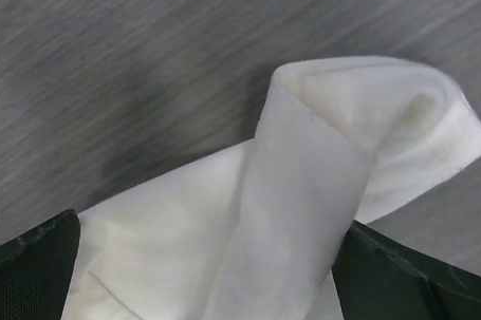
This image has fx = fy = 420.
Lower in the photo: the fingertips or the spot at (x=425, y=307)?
The spot at (x=425, y=307)
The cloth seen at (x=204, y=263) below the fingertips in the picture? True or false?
True
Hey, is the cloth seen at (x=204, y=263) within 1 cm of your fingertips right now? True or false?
False
